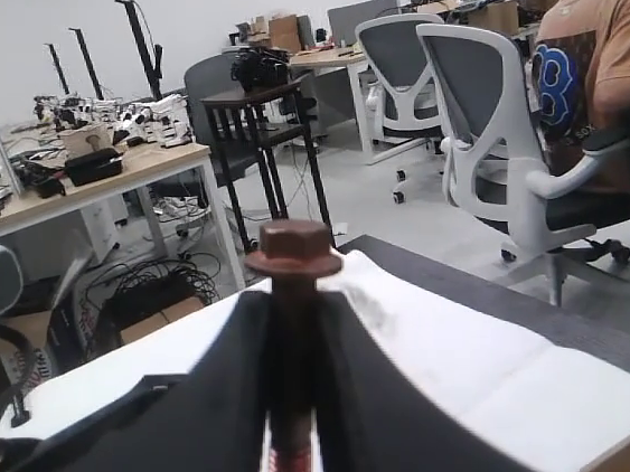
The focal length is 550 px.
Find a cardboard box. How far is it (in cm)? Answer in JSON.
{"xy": [498, 17], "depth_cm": 328.2}
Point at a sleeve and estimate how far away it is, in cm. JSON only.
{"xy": [627, 48], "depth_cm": 131.4}
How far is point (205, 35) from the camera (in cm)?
502.3
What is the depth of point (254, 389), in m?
0.08
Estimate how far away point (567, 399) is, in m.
0.49
